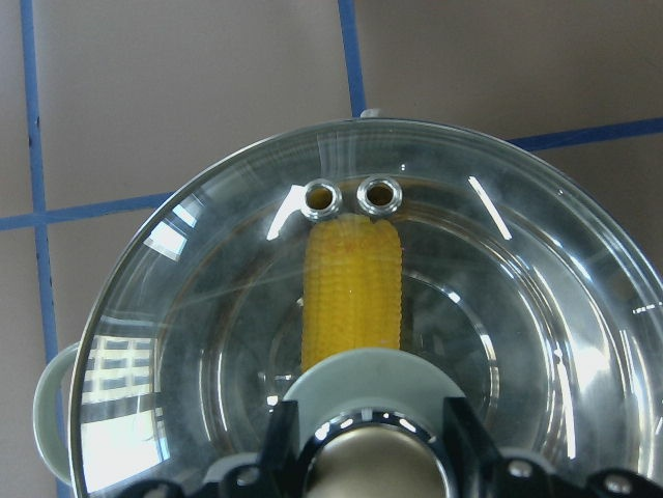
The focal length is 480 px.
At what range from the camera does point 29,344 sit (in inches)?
13.74

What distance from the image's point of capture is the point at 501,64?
324 millimetres

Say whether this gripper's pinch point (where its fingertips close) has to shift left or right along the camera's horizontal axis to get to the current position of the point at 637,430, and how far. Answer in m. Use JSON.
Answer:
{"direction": "right", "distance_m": 0.107}

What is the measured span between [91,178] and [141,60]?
0.095m

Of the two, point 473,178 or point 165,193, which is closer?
point 473,178

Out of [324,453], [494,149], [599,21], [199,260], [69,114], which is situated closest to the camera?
[324,453]

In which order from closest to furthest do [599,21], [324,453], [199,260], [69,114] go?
[324,453]
[199,260]
[599,21]
[69,114]

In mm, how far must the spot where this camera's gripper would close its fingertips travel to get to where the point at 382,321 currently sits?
77

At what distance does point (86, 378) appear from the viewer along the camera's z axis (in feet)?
0.629

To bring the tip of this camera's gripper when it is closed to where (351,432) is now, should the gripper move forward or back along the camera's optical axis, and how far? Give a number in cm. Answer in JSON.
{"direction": "back", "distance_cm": 2.9}

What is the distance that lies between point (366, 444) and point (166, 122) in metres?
0.293

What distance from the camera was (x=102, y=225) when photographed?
0.349m

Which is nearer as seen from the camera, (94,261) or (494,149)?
(494,149)

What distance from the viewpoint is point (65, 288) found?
1.144 ft

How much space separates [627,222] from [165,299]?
28.3 cm

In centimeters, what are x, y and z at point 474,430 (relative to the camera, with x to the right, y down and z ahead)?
(3.8, 5.1, 13.2)

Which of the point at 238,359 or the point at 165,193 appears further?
the point at 165,193

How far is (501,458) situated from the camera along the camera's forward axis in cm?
11.6

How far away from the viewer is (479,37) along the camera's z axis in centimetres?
32.7

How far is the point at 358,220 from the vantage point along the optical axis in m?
0.226

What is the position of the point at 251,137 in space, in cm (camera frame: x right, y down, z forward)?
(-6.1, -7.7, 34.0)

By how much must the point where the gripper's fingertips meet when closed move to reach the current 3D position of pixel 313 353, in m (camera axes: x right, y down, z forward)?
(-0.023, -0.007, 0.075)

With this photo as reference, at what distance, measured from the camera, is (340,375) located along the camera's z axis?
0.501 feet

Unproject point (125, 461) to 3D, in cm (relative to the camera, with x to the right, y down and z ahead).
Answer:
(-8.9, 9.1, 20.1)

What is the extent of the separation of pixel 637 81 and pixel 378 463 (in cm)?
31.2

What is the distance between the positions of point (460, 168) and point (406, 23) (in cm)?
17.9

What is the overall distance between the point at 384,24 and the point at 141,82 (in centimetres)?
18.1
